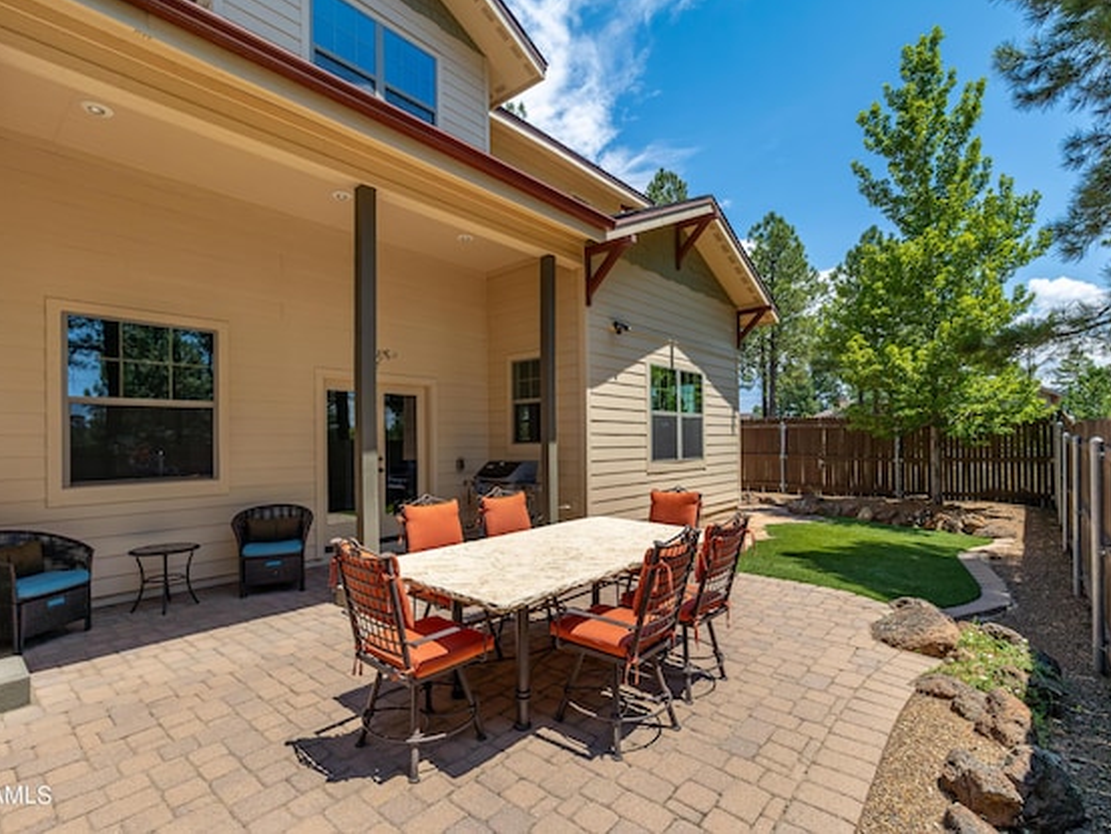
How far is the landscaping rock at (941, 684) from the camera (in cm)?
335.9
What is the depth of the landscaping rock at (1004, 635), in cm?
422.3
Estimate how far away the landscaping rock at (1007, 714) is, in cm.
297.5
